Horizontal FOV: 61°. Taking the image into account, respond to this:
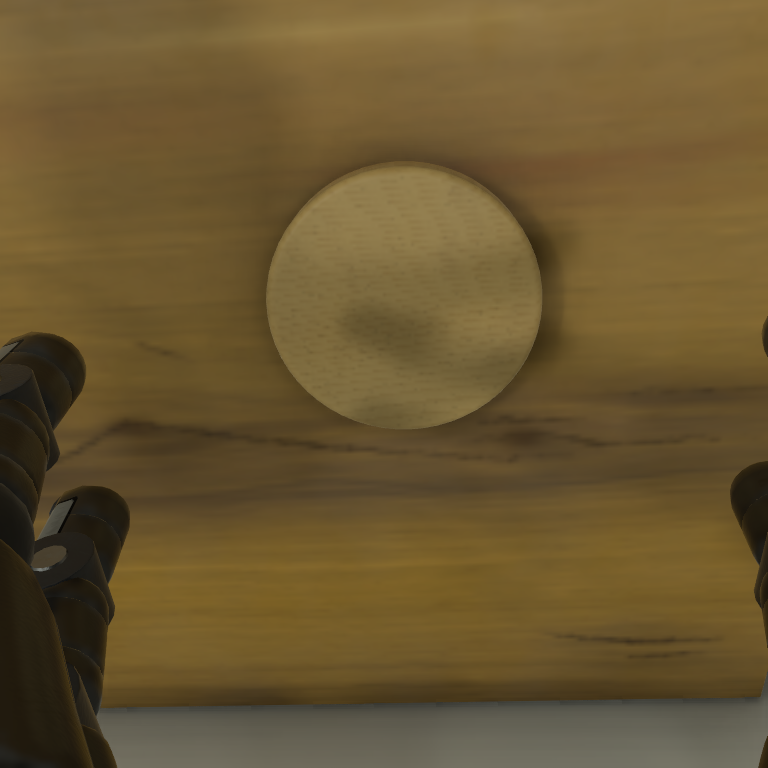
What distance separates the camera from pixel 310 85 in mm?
226

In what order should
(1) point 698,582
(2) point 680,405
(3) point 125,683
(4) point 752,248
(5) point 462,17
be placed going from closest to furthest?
(5) point 462,17 < (4) point 752,248 < (2) point 680,405 < (1) point 698,582 < (3) point 125,683

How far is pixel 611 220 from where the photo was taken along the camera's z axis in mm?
242

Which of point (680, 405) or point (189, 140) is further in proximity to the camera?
point (680, 405)

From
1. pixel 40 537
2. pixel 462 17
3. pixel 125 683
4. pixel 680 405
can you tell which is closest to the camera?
pixel 40 537

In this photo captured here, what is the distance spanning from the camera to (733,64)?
0.22 meters

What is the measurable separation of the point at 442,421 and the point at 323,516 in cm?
8.8

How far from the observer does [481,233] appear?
22.1 cm

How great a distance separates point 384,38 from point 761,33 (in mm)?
124

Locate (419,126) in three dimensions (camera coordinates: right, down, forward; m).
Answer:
(0.013, -0.091, 0.230)

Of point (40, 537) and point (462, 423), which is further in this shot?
point (462, 423)

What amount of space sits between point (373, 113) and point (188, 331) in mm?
113

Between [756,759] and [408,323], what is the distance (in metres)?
0.28

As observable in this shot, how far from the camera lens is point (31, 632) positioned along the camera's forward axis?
0.06 m

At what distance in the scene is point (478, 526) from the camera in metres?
0.31

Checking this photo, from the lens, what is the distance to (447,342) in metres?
0.24

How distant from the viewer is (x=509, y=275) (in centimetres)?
22.7

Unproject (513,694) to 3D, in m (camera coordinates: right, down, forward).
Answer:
(0.071, 0.170, 0.356)

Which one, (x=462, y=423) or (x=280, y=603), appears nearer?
(x=462, y=423)

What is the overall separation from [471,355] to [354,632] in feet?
0.58

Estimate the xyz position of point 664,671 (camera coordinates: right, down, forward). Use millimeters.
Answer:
(149, 152, 344)

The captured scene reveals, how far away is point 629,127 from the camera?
0.748 ft

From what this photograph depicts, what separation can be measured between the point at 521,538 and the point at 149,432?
0.18 meters
